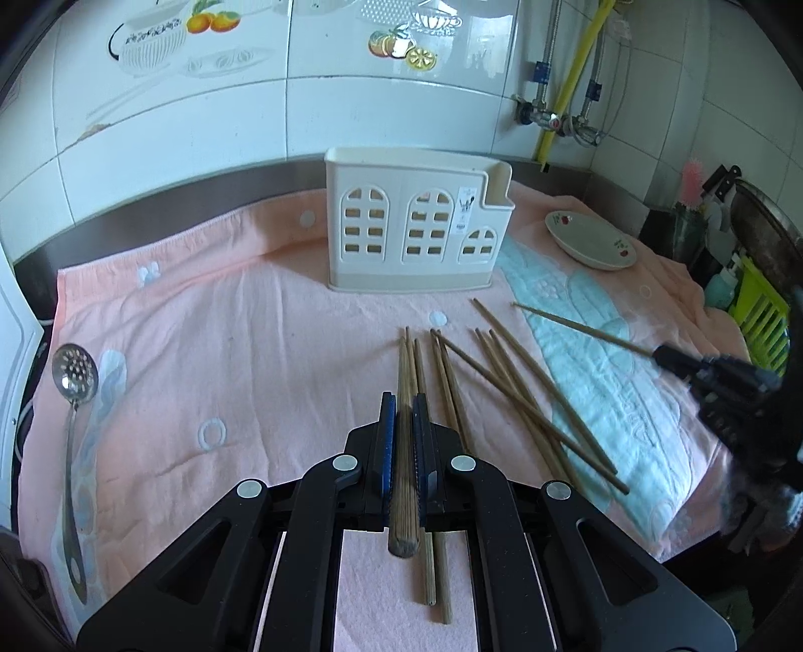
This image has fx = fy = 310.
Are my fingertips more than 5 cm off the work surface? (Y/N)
Y
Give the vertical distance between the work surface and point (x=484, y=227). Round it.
About 8 cm
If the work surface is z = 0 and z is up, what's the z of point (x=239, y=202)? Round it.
About 7 cm
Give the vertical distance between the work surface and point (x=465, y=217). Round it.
About 9 cm
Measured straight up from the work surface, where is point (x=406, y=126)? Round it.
About 15 cm
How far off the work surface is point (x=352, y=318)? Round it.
About 0 cm
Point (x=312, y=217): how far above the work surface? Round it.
About 4 cm
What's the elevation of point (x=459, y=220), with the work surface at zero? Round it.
About 9 cm
